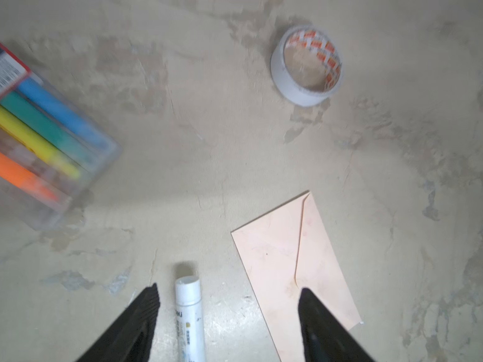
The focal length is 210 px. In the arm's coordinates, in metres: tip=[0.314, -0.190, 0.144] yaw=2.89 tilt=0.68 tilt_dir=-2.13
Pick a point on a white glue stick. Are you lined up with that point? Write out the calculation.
White glue stick: at (189, 312)
Going straight down, the gripper lands at: (194, 255)
Offset right in the image ≈ -0.005 m
Offset up in the image ≈ -0.046 m
Image right, in the arm's axes = (cos(yaw), sin(yaw)) = (cos(2.89), sin(2.89)) = (-0.969, 0.249)
Image up, in the arm's axes = (-sin(yaw), cos(yaw)) = (-0.249, -0.969)
Move = offset right × image right + offset up × image up = -0.005 × (-0.969, 0.249) + (-0.046) × (-0.249, -0.969) = (0.016, 0.043) m
New position = tip + move = (0.314, -0.190) + (0.016, 0.043) = (0.330, -0.147) m
Distance to move = √(0.016² + 0.043²) = 0.046 m
Lined up (within 0.02 m)? 0.046 ≥ 0.02, so no
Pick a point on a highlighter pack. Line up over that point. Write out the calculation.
Highlighter pack: at (18, 141)
Going straight down, the gripper lands at: (194, 255)
Offset right in the image ≈ -0.157 m
Offset up in the image ≈ 0.098 m
Image right, in the arm's axes = (cos(yaw), sin(yaw)) = (cos(2.89), sin(2.89)) = (-0.969, 0.249)
Image up, in the arm's axes = (-sin(yaw), cos(yaw)) = (-0.249, -0.969)
Move = offset right × image right + offset up × image up = -0.157 × (-0.969, 0.249) + 0.098 × (-0.249, -0.969) = (0.128, -0.134) m
New position = tip + move = (0.314, -0.190) + (0.128, -0.134) = (0.442, -0.324) m
Distance to move = √(0.128² + (-0.134)²) = 0.185 m
Already lined up (within 0.02 m)? 0.185 ≥ 0.02, so no
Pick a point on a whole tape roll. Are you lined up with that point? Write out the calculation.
Whole tape roll: at (304, 36)
Going straight down, the gripper lands at: (194, 255)
Offset right in the image ≈ 0.135 m
Offset up in the image ≈ 0.256 m
Image right, in the arm's axes = (cos(yaw), sin(yaw)) = (cos(2.89), sin(2.89)) = (-0.969, 0.249)
Image up, in the arm's axes = (-sin(yaw), cos(yaw)) = (-0.249, -0.969)
Move = offset right × image right + offset up × image up = 0.135 × (-0.969, 0.249) + 0.256 × (-0.249, -0.969) = (-0.195, -0.214) m
New position = tip + move = (0.314, -0.190) + (-0.195, -0.214) = (0.119, -0.404) m
Distance to move = √((-0.195)² + (-0.214)²) = 0.290 m
Lined up (within 0.02 m)? 0.290 ≥ 0.02, so no
